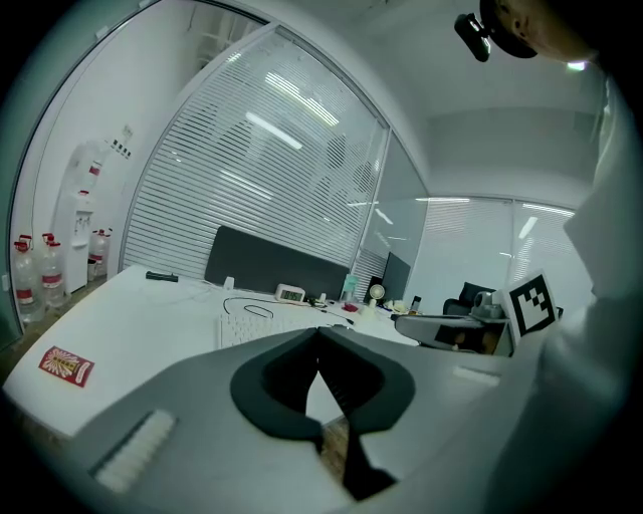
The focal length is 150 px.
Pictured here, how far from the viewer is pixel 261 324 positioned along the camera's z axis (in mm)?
416

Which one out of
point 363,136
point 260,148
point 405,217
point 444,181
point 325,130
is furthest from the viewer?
point 444,181

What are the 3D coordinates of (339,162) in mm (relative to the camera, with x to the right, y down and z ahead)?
(121, -600, 878)

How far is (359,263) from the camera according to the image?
112.0 centimetres

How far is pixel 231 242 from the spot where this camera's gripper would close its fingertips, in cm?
58.4

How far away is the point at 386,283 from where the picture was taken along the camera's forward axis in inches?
44.04

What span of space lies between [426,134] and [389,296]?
2.641m

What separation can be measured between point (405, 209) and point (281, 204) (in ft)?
4.519

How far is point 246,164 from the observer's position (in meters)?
0.572

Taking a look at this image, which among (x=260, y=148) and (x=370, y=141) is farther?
(x=370, y=141)

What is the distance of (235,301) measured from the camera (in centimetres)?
50.6

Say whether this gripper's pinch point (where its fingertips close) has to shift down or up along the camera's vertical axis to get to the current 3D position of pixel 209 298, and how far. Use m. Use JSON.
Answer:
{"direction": "down", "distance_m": 0.094}

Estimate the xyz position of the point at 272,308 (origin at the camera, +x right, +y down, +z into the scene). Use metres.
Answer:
(-0.190, 0.214, 0.577)

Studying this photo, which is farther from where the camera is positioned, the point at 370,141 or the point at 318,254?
the point at 370,141

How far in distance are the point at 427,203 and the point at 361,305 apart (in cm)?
192.3

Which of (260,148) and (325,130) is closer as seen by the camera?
(260,148)

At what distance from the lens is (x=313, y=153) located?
76.2 cm

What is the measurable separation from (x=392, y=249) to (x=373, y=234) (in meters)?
0.382

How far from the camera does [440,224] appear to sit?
1.781 meters

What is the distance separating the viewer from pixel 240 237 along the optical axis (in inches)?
22.57

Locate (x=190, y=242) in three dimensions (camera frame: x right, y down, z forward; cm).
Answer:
(-51.6, -5.2, 49.5)

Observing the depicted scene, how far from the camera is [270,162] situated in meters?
0.636

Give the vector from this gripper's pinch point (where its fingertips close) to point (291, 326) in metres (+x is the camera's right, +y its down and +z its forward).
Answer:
(-0.105, 0.192, 0.379)

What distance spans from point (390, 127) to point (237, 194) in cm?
149.8

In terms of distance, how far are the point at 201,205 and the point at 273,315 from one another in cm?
52.1

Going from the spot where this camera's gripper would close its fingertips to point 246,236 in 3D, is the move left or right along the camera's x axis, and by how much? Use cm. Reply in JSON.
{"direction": "left", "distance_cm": 31.1}

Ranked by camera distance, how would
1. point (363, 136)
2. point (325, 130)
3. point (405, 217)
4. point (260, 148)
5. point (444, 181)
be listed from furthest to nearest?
point (444, 181) > point (405, 217) > point (363, 136) > point (325, 130) > point (260, 148)
